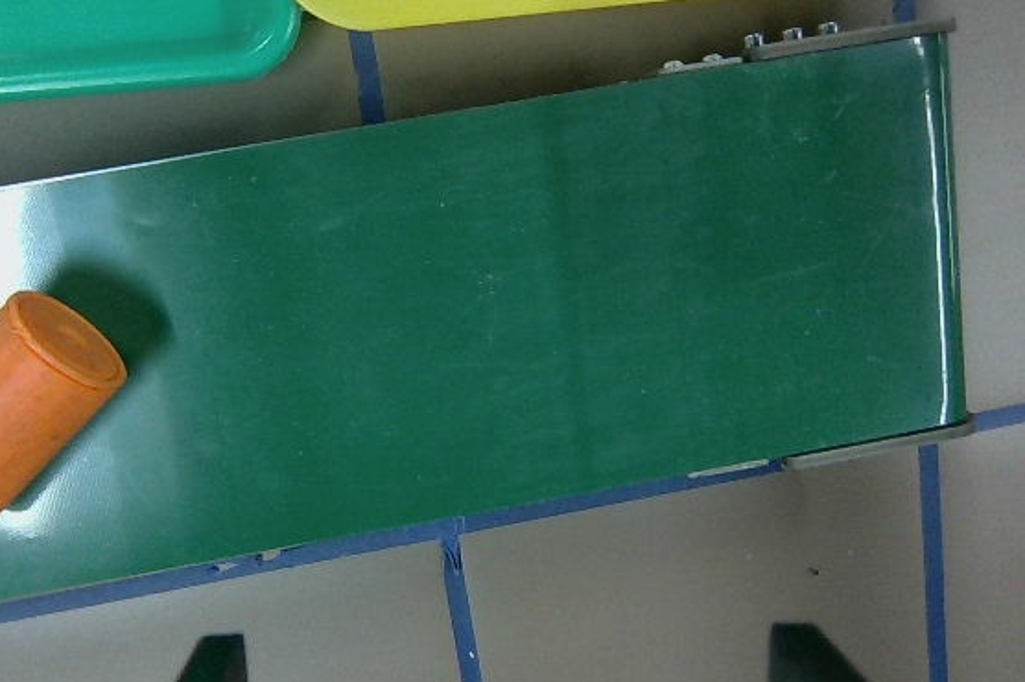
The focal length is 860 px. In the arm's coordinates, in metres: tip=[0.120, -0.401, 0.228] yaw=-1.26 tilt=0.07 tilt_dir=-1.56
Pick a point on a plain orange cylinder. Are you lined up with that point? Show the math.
Plain orange cylinder: at (39, 371)
Spot straight below the gripper: (440, 435)
Offset right in the image ~ -0.133 m
Offset up in the image ~ 0.034 m
Image right, in the arm's axes = (cos(yaw), sin(yaw)) = (cos(-1.26), sin(-1.26)) = (0.306, -0.952)
Image up, in the arm's axes = (-sin(yaw), cos(yaw)) = (0.952, 0.306)
Move = offset right * image right + offset up * image up = -0.133 * (0.306, -0.952) + 0.034 * (0.952, 0.306) = (-0.008, 0.137) m
Target = tip + move = (0.120, -0.401) + (-0.008, 0.137) = (0.112, -0.264) m
Distance to move = sqrt((-0.008)**2 + 0.137**2) = 0.137 m
Lined up (within 0.02 m)? 0.137 >= 0.02, so no
